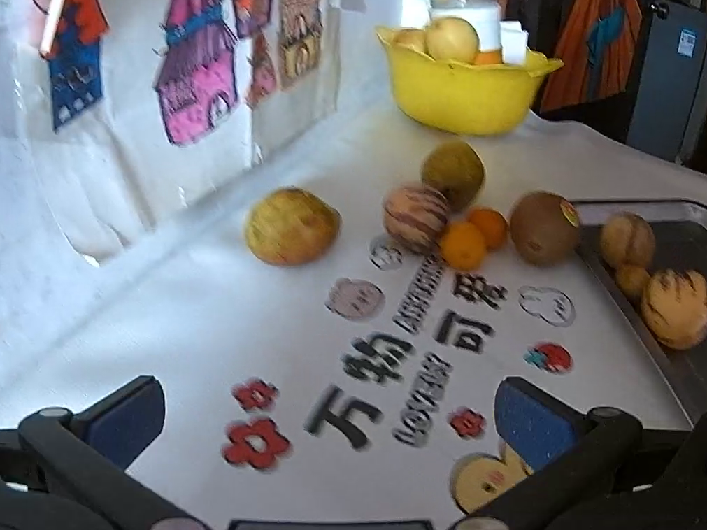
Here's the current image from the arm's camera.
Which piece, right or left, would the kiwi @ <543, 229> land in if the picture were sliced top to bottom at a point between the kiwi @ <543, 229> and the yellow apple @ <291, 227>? right
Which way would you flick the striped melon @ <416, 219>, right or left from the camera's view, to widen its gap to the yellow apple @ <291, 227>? right
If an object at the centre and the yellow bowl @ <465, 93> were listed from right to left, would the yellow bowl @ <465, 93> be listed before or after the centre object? before
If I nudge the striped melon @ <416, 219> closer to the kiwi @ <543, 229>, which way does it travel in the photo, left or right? right
